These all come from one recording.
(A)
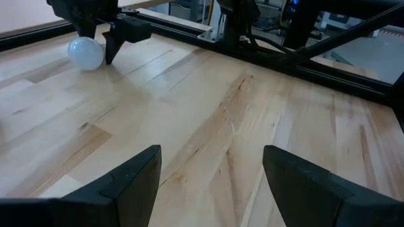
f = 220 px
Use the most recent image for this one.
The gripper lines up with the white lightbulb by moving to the left.
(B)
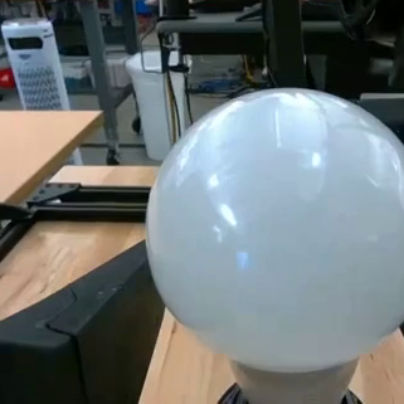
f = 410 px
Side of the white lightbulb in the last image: right.
